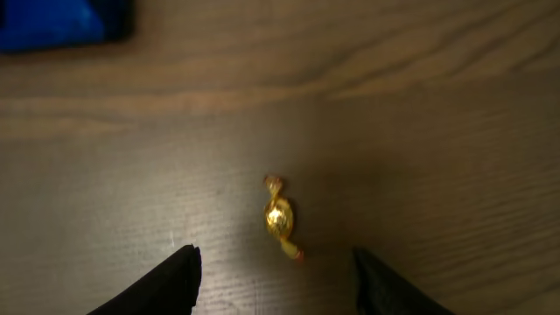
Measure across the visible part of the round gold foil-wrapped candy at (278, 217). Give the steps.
True size ~ 5.5 cm
Edges: (268, 176), (288, 256)
Size in the image = sqrt((288 - 268)**2 + (256 - 176)**2) = 82 px
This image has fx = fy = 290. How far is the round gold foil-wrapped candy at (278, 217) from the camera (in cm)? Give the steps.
Distance = focal length * true size / size in the image = 290 * 5.5 / 82 = 19.5 cm
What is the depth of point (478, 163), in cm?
21.0
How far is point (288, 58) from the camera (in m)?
0.215
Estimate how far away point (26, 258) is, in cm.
18.7
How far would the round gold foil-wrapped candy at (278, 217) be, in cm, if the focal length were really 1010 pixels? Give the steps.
Distance = focal length * true size / size in the image = 1010 * 5.5 / 82 = 67.7 cm
